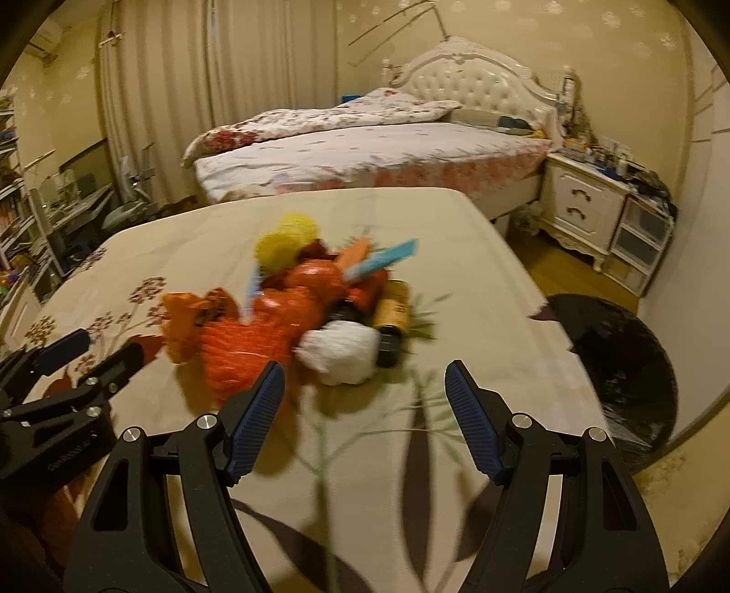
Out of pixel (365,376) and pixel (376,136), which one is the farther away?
pixel (376,136)

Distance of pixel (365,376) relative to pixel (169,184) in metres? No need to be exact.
2.88

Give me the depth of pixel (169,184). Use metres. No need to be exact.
2.05

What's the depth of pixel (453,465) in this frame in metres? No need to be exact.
0.13

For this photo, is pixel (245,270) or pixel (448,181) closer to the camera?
pixel (245,270)

